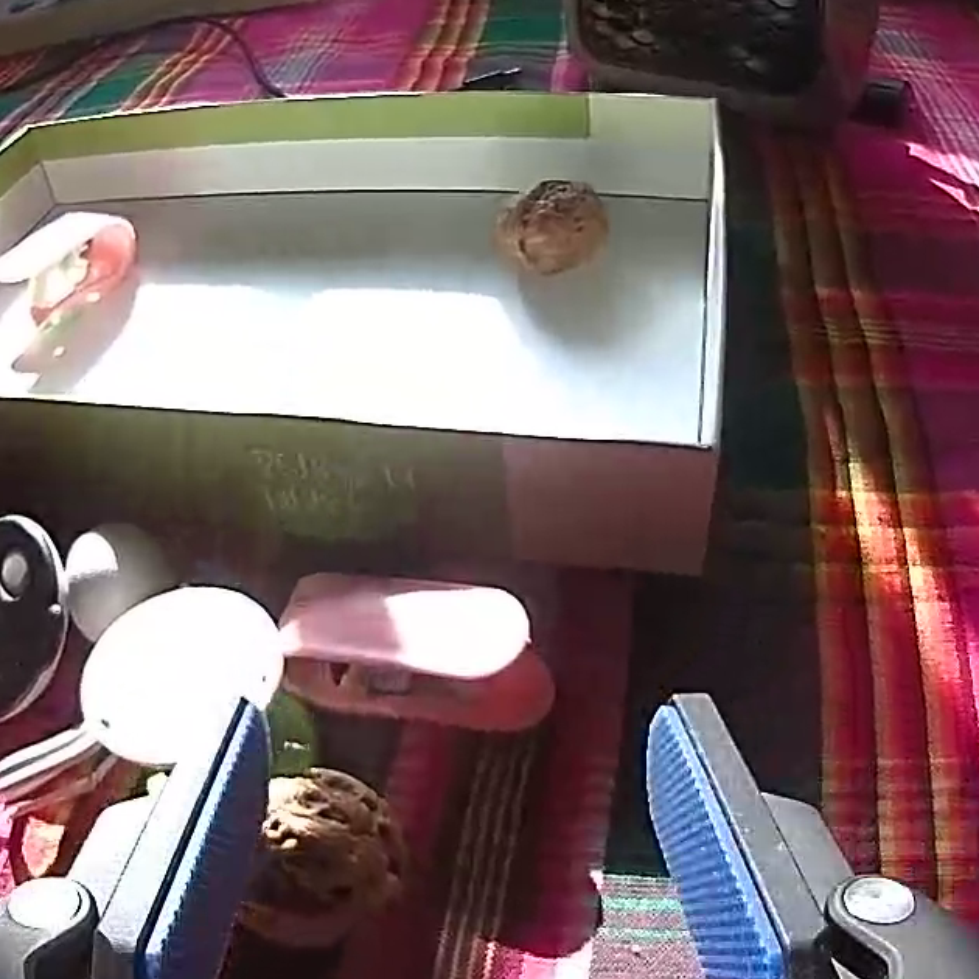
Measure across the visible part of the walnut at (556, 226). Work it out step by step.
True size ≈ 2.9 cm
Opposite edges: (504, 248), (604, 206)
Size in pixels = sqrt((604 - 504)^2 + (248 - 206)^2) = 108 px
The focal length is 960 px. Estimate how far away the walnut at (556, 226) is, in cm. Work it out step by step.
Distance = focal length * true size / size in pixels = 960 * 2.9 / 108 = 25.8 cm
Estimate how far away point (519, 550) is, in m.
0.187
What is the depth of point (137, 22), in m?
0.491
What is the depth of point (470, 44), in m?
0.402
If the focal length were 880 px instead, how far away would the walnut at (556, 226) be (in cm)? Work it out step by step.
Distance = focal length * true size / size in pixels = 880 * 2.9 / 108 = 23.6 cm
